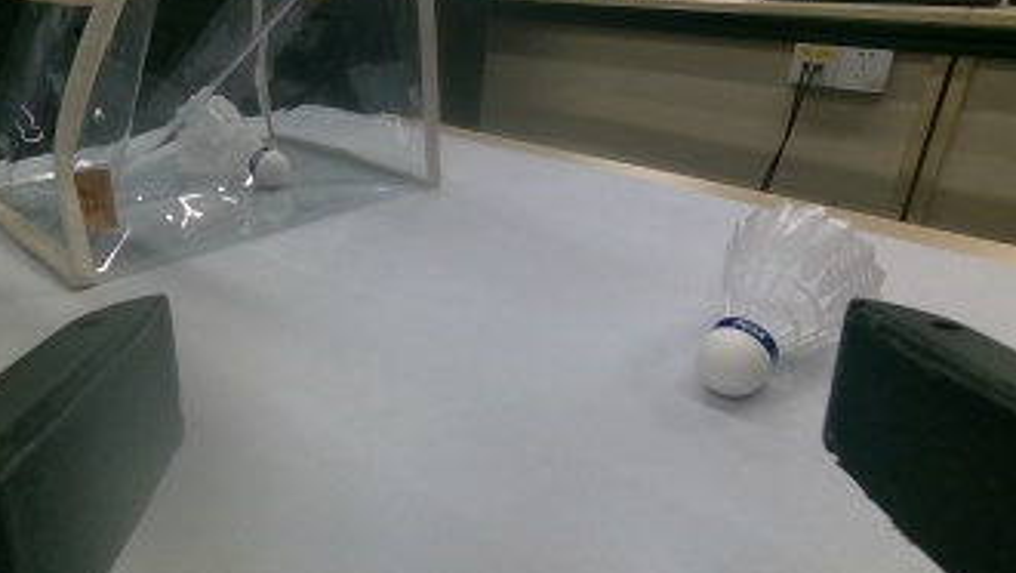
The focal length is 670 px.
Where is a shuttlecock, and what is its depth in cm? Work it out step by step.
Position in the image: (802, 263)
Edge pixels: (728, 251), (814, 343)
Size in pixels = √((814 - 728)² + (343 - 251)²) = 126 px
Physical size ≈ 4.9 cm
Depth = focal length × physical size / size in pixels = 670 × 4.9 / 126 = 26.1 cm
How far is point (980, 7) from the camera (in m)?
1.042
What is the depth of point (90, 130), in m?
0.324
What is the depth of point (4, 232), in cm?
39.5
